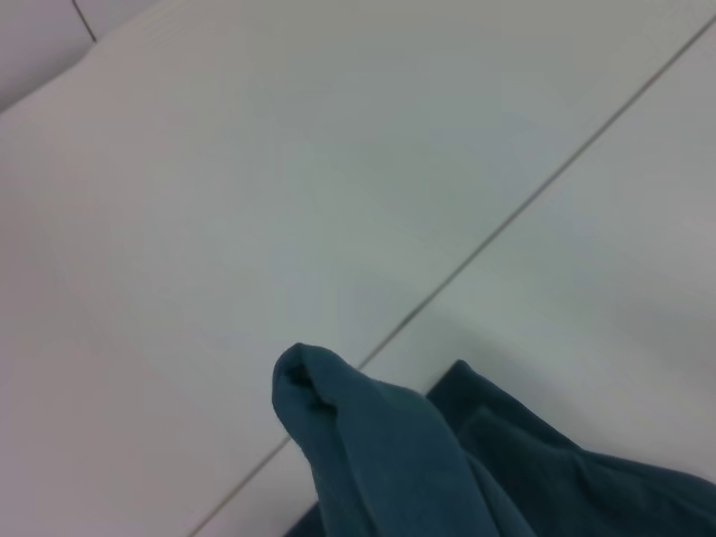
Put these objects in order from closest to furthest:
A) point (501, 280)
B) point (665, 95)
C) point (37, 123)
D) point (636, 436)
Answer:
point (636, 436), point (501, 280), point (665, 95), point (37, 123)

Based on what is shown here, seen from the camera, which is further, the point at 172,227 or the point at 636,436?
the point at 172,227

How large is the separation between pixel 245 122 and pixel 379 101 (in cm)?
12.9

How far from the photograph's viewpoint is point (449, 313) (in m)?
0.456

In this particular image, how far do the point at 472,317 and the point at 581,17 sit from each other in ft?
1.130

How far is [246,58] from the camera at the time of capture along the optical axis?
71.4 centimetres

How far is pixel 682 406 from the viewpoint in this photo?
0.381 m

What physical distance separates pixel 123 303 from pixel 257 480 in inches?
7.78

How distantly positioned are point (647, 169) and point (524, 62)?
0.169 meters

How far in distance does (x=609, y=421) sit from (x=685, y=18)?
398 millimetres

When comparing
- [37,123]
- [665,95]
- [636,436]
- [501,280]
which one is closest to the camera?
[636,436]

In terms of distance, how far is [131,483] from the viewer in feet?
1.416

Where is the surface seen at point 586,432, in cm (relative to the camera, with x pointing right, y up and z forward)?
(13.2, -8.9, 38.4)

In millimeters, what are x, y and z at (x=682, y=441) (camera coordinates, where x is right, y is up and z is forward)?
(178, -90, 369)

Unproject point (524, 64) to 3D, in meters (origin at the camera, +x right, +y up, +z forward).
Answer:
(0.153, 0.184, 0.606)

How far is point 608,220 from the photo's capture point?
47.3cm

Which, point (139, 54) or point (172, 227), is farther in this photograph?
point (139, 54)

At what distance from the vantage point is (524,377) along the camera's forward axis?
16.28 inches

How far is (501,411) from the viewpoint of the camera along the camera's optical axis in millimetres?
400

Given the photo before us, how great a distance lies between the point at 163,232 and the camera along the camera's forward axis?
22.60 inches

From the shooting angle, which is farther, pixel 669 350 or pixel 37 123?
pixel 37 123

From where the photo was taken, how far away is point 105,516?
422 millimetres

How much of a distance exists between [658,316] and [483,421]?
0.127m
